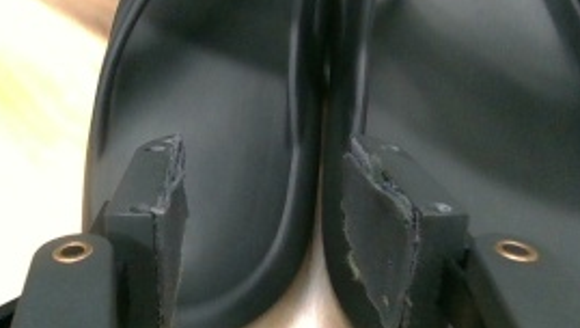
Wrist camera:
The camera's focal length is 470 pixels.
point x=54, y=113/point x=512, y=102 closer to camera:
Point x=512, y=102
point x=197, y=322 observed depth:
14.8 centimeters
point x=434, y=128 z-depth:
18.4 centimeters
3D distance between point x=447, y=78 and point x=197, y=322:
13.4 centimeters
point x=447, y=78 distance from lens:
19.7 centimeters
point-to-point distance point x=512, y=102–point x=20, y=223:
21.2 centimeters
point x=218, y=162 depth:
17.7 centimeters
